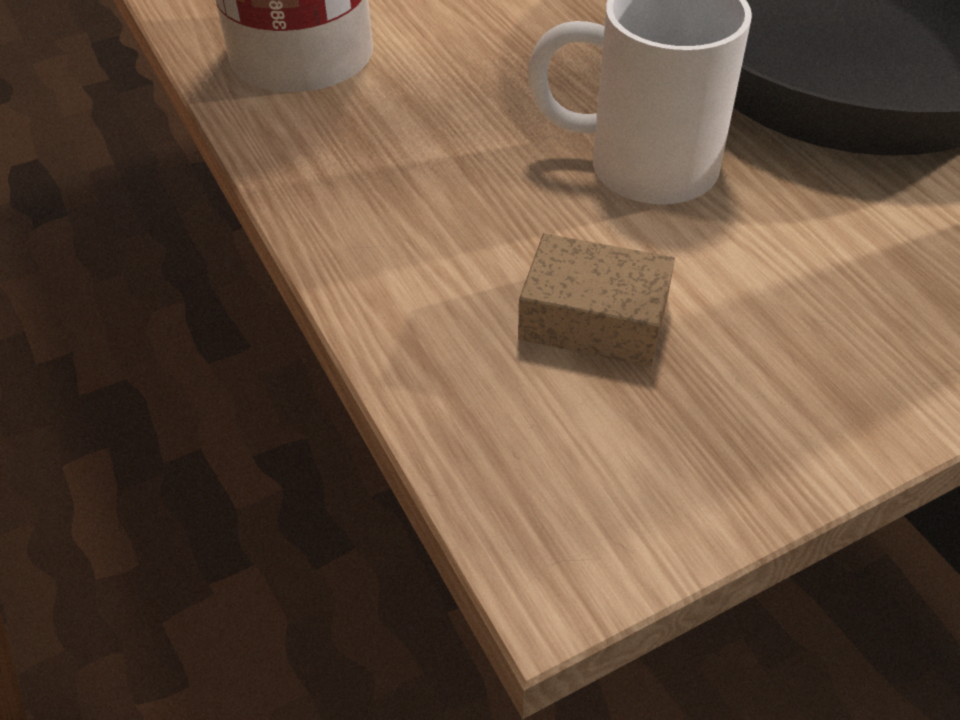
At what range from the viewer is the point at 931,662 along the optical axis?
1.152 metres

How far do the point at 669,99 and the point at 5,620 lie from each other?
1.053m

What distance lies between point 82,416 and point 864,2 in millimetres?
1124

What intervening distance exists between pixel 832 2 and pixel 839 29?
3.1 centimetres

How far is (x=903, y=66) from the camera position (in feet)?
1.979

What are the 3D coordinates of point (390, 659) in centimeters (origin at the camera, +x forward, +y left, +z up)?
(116.2, 10.1, -33.9)

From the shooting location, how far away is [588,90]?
1.963 ft

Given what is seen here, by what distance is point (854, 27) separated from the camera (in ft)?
2.071

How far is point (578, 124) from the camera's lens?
1.765ft

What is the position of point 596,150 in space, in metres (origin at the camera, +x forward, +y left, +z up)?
(0.540, -0.061, 0.110)

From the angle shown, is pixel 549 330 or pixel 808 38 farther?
pixel 808 38

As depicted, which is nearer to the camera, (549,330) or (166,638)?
(549,330)

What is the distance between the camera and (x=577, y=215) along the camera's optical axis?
0.527m

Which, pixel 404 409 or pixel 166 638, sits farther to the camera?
pixel 166 638

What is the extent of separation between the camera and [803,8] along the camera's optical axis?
646mm

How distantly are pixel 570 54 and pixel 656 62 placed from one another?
6.37 inches

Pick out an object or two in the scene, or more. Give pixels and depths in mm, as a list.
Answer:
- mug (654,92): 483 mm

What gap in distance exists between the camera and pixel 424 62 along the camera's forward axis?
2.032 ft
